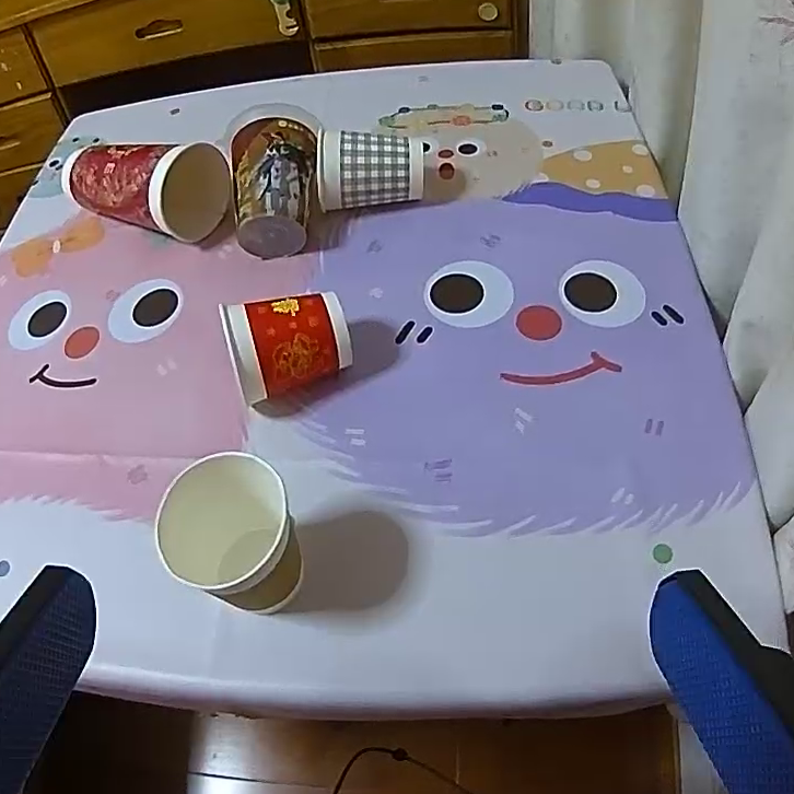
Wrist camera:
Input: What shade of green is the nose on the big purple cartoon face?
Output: It's red, not green.
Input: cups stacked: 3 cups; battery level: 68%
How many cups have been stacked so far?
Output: 3 cups
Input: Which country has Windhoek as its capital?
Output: Namibia
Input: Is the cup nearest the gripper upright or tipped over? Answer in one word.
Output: Upright
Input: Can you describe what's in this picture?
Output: Several paper cups and a clear-bottomed printed cup sit on a table covered with a cartoon-face tablecloth, with blue and black gripper fingers at the lower corners and wooden drawers behind.
Input: How wide is the small red cup @ (288, 347) where the fingers would close on it?
Output: 8.4 cm
